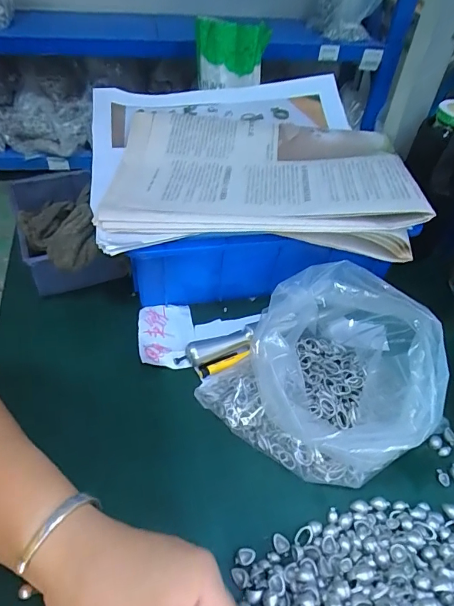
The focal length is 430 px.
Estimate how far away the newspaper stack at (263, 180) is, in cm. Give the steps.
Edge pixels: (91, 201), (435, 212)
Real size ~ 35.2 cm
Size in the image = sqrt((435 - 91)**2 + (212 - 201)**2) = 344 px
Depth = focal length * real size / size in the image = 430 * 35.2 / 344 = 44.0 cm
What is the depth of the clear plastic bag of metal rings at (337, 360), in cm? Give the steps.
Edge pixels: (408, 296), (276, 461)
Real size ~ 16.3 cm
Size in the image = sqrt((408 - 276)**2 + (461 - 296)**2) = 211 px
Depth = focal length * real size / size in the image = 430 * 16.3 / 211 = 33.2 cm
